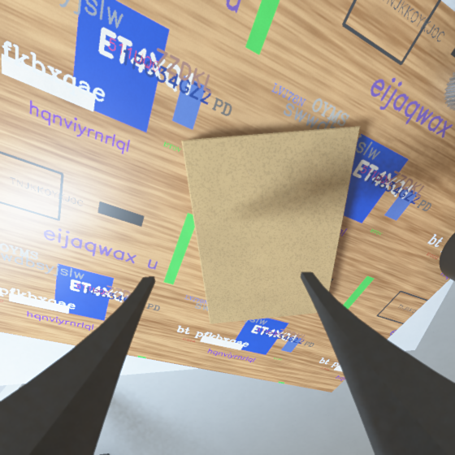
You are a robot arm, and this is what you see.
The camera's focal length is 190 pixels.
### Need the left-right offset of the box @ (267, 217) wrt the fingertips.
3.2cm to the right.

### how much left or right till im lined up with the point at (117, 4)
6.4cm to the left.

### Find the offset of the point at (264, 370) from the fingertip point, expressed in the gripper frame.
5.3cm to the right, then 22.7cm down, then 7.6cm forward.

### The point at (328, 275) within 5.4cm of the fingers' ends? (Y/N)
N.

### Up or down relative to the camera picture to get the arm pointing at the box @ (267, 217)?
Up.

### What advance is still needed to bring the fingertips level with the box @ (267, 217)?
5.7cm.

